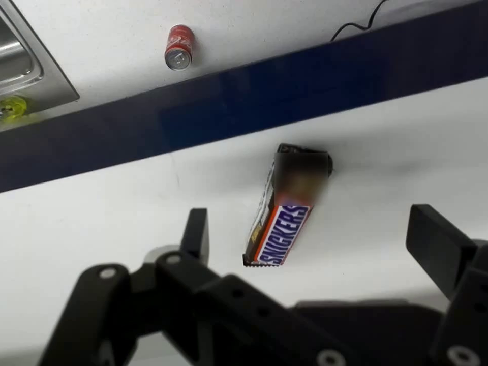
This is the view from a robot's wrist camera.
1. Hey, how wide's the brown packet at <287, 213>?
approximately 3.1 cm
